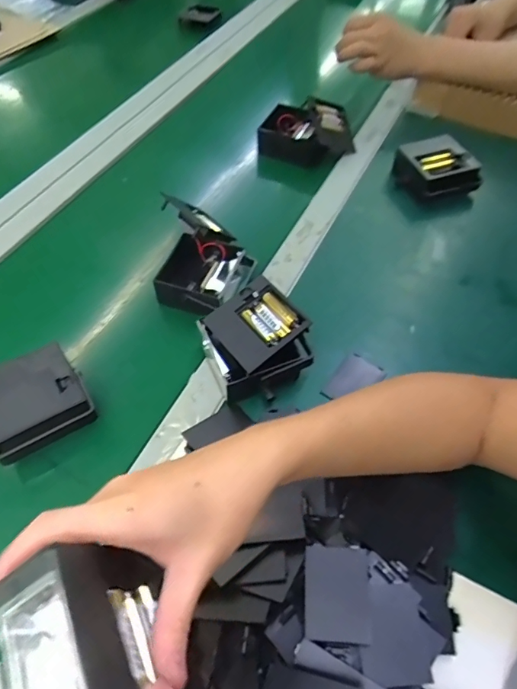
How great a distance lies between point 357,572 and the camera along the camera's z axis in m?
0.344

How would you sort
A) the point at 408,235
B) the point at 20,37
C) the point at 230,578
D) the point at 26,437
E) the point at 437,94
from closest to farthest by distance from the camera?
1. the point at 230,578
2. the point at 26,437
3. the point at 408,235
4. the point at 437,94
5. the point at 20,37

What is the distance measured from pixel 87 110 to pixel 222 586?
53.23 inches

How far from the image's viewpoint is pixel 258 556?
14.07 inches

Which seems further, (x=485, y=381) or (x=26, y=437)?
(x=26, y=437)

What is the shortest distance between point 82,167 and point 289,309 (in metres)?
0.482

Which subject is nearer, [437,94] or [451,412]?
[451,412]

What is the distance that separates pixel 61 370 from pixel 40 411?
0.042 meters

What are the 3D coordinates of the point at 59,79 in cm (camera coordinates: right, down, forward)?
(-53.8, -71.5, 125.7)

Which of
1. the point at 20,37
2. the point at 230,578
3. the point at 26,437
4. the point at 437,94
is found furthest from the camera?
the point at 20,37

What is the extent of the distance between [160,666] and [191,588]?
0.116 ft

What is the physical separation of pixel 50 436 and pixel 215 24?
3.345ft

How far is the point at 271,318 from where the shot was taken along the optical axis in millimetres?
459

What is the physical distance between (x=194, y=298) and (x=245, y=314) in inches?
2.72

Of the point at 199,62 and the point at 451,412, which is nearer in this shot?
the point at 451,412

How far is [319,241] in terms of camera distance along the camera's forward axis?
0.608 m

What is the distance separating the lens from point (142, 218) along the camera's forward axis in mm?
634

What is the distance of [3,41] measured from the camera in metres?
0.954

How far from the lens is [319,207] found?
63.9 cm

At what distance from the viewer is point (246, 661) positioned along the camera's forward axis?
31.0 cm

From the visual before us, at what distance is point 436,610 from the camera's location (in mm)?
347

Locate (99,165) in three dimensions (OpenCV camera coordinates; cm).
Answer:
(-25.5, -28.9, 74.8)

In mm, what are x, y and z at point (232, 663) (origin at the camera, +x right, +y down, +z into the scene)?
(-17, 212, 310)
